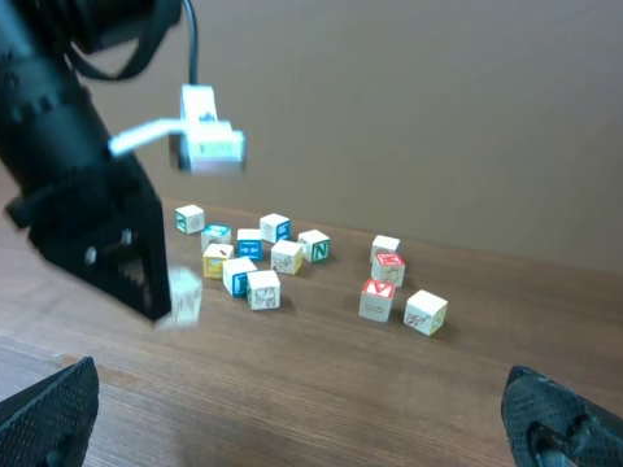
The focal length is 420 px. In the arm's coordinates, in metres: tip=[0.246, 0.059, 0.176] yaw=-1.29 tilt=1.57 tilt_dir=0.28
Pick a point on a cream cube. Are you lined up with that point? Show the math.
Cream cube: pixel (425, 315)
Spot straight below the gripper: below the image
Error right in the image ≈ 0.131 m
Error up in the image ≈ 0.272 m
Image right, in the arm's axes = (cos(yaw), sin(yaw)) = (cos(-1.29), sin(-1.29)) = (0.277, -0.961)
Image up, in the arm's axes = (-sin(yaw), cos(yaw)) = (0.961, 0.277)
Move = error right × image right + error up × image up = 0.131 × (0.277, -0.961) + 0.272 × (0.961, 0.277) = (0.298, -0.051) m
New position = tip + move = (0.246, 0.059) + (0.298, -0.051) = (0.544, 0.008) m
Distance to move = √(0.298² + (-0.051)²) = 0.302 m
Lined up (within 0.02 m)? 0.302 ≥ 0.02, so no
